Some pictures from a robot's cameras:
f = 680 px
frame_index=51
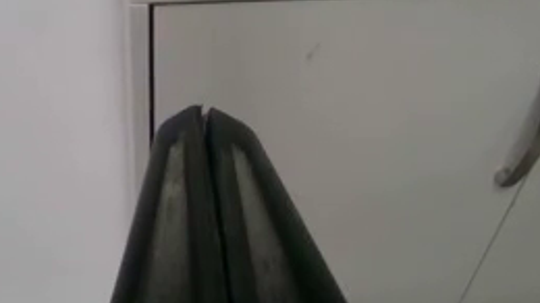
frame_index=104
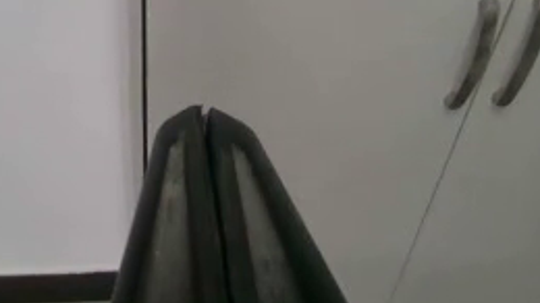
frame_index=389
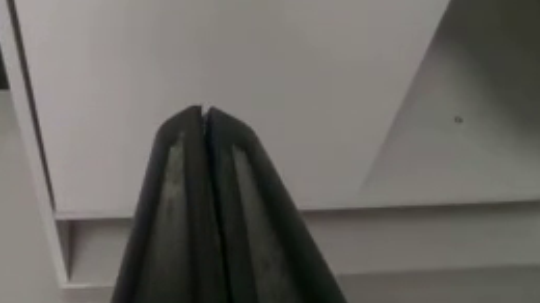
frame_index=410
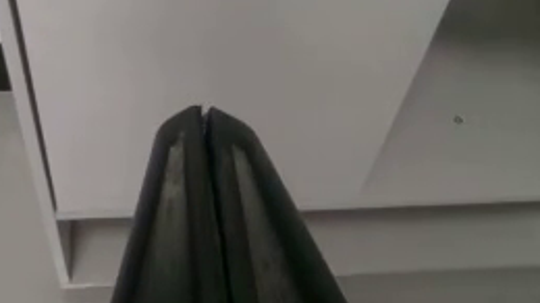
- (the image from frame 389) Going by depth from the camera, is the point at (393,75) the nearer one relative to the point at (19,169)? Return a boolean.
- True
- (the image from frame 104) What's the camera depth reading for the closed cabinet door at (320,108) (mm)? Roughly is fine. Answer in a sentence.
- The distance from the camera to the closed cabinet door at (320,108) is 559 millimeters.
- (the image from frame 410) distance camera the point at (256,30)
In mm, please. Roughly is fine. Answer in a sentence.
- Along the camera's viewing axis, the point at (256,30) is 432 millimeters out.
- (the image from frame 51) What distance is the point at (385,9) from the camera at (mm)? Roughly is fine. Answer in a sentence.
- From the lens, the point at (385,9) is about 388 millimeters away.
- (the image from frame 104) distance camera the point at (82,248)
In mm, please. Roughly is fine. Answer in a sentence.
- In camera coordinates, the point at (82,248) has a depth of 1051 millimeters.
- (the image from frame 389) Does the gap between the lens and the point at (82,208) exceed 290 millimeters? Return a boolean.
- True
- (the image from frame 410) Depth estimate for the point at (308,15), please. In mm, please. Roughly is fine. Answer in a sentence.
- Looking through the camera, the point at (308,15) is about 432 millimeters away.
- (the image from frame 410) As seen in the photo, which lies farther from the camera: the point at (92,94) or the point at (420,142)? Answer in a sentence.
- Between the point at (420,142) and the point at (92,94), the one that lies farther from the camera is the point at (420,142).
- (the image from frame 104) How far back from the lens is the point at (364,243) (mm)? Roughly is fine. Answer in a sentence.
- Looking through the camera, the point at (364,243) is about 697 millimeters away.
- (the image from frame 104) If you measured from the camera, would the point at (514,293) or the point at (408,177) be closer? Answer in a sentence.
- Of the point at (408,177) and the point at (514,293), the one nearer the lens is the point at (408,177).
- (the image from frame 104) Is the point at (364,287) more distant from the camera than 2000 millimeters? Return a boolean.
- False
